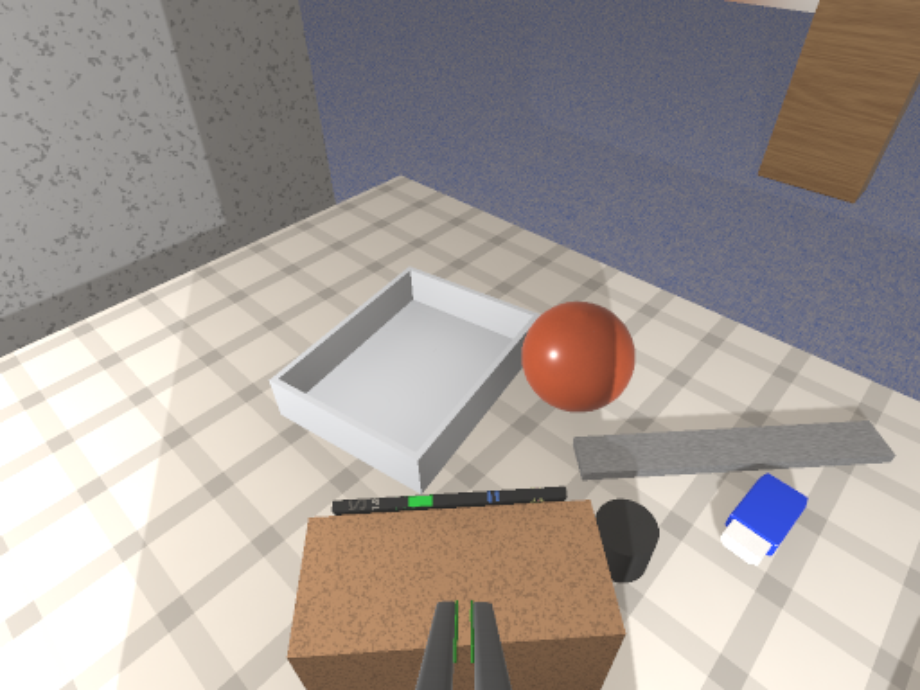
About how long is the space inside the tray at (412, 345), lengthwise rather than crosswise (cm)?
Approx. 13.1 cm.
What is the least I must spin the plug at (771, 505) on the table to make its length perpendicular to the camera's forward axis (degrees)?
Approx. 43 degrees.
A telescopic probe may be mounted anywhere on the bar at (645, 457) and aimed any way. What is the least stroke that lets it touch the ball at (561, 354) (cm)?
Approx. 1.4 cm.
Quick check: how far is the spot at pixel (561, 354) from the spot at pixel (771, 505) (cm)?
Approx. 13.0 cm.
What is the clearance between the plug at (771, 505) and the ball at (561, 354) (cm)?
Approx. 8.2 cm.
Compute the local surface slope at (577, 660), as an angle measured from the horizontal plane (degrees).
Approx. 90 degrees.
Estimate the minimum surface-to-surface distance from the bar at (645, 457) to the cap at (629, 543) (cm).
Approx. 2.9 cm.
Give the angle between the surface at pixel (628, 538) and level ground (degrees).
Approx. 0 degrees.
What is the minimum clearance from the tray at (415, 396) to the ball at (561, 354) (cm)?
Approx. 0.5 cm.
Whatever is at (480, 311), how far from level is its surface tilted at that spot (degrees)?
Approx. 90 degrees.
